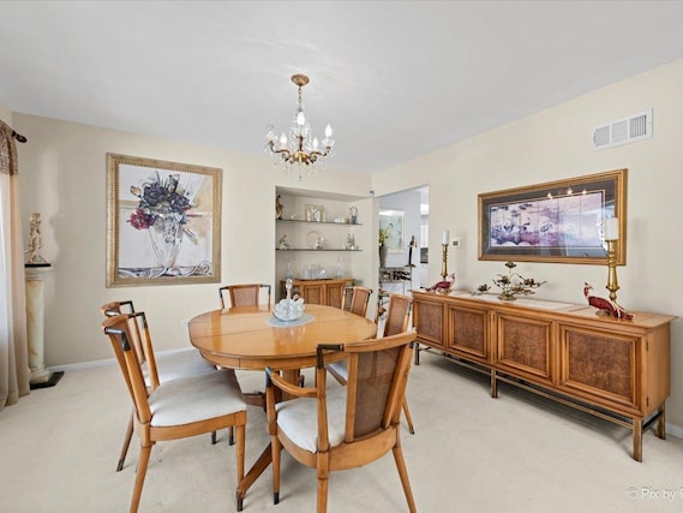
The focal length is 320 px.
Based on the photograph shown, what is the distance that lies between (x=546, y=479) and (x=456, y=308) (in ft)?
5.24

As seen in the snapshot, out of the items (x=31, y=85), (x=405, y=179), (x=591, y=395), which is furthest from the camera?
(x=405, y=179)

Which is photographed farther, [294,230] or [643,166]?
[294,230]

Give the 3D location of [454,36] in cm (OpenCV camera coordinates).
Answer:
(72, -140, 199)

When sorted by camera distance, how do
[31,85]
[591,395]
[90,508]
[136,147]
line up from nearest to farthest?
[90,508] → [591,395] → [31,85] → [136,147]

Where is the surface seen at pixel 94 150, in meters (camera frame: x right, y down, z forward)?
(-2.72, -1.17, 3.64)

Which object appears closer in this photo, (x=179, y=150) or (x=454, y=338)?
(x=454, y=338)

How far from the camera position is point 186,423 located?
165 centimetres

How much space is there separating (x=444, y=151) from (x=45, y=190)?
177 inches

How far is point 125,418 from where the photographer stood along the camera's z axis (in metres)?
2.57

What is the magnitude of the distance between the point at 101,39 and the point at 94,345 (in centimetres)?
306

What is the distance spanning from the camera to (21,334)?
2988mm

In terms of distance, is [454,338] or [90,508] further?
[454,338]

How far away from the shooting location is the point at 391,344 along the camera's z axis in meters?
1.31

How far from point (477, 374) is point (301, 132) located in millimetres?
2988

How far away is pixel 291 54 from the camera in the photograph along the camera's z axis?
222 cm

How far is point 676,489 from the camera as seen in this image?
1.67 meters

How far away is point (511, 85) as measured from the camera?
255 centimetres

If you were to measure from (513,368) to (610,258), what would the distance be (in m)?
1.14

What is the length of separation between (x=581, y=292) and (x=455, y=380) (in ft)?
4.69

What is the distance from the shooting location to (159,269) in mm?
3936

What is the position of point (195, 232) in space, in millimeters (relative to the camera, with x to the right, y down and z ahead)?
(-1835, -303, 4105)

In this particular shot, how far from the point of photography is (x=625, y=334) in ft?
6.52
